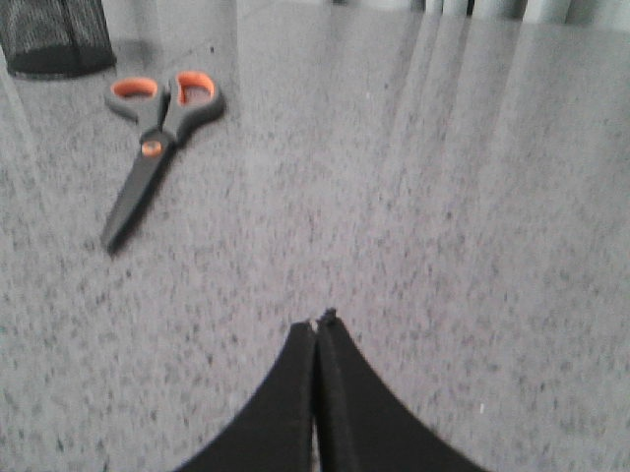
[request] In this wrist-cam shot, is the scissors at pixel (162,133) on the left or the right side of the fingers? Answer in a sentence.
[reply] For alignment with the scissors at pixel (162,133), the direction of travel is left.
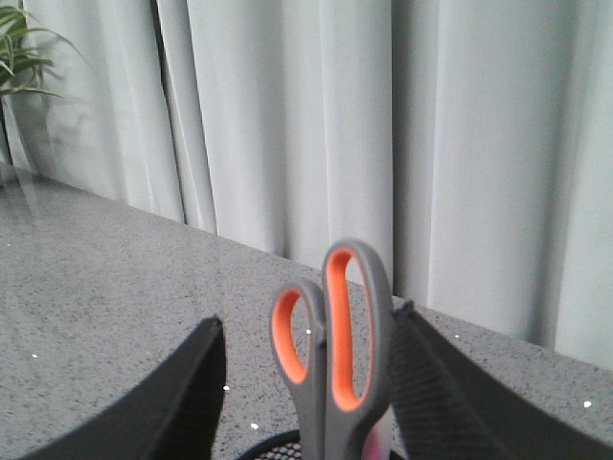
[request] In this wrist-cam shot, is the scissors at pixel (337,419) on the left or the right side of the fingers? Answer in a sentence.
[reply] For alignment with the scissors at pixel (337,419), the direction of travel is right.
